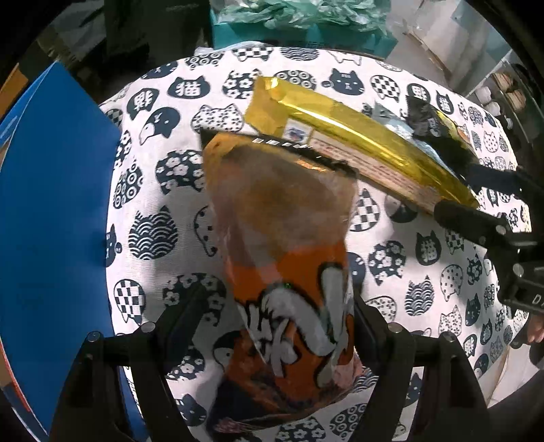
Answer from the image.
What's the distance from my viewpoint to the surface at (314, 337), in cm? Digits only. 6.3
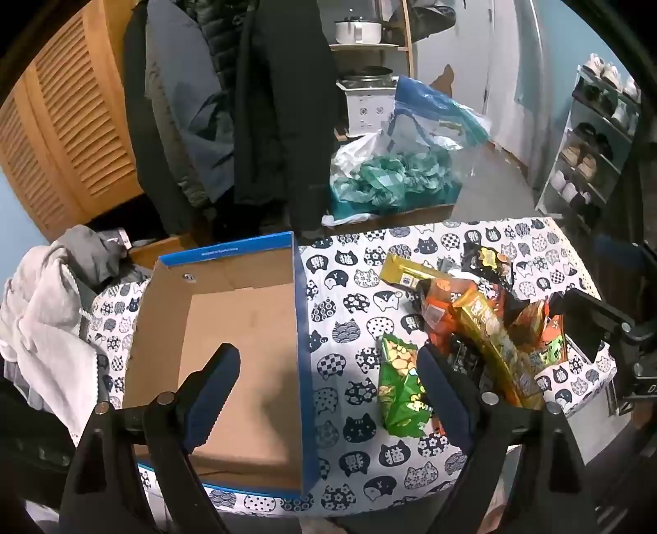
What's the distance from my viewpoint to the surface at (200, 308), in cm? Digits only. 40.4
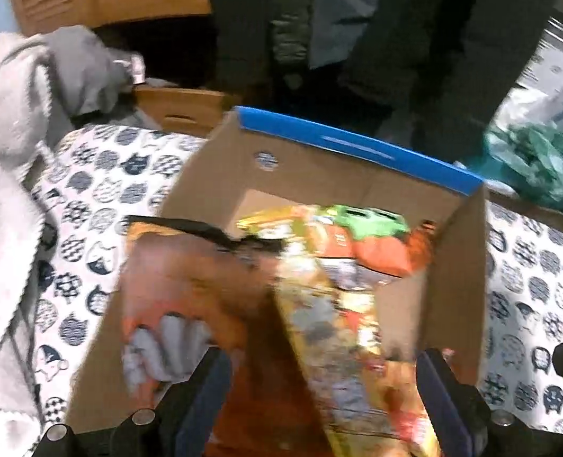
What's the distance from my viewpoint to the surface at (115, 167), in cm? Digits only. 39.3
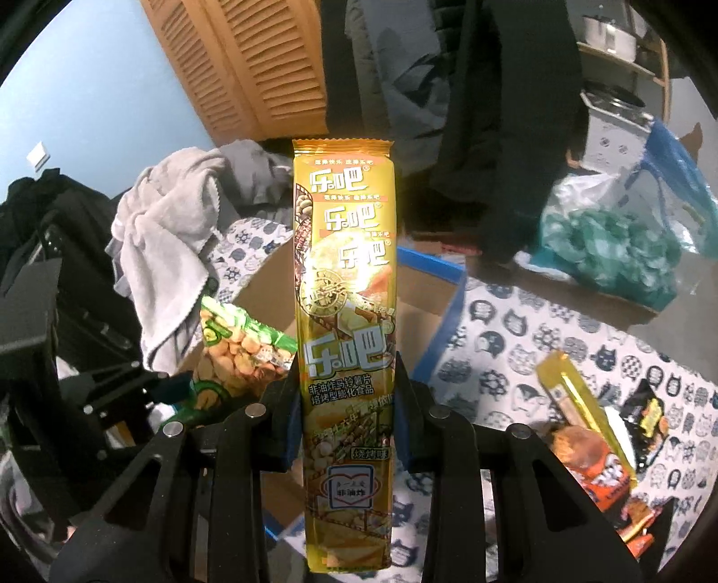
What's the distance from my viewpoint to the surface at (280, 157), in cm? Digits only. 93.0
